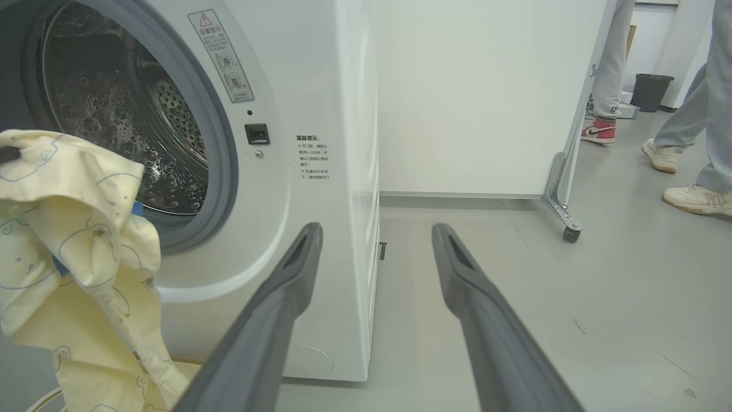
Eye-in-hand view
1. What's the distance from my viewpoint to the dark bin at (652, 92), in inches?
84.8 in
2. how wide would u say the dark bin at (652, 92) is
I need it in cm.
23.7 cm
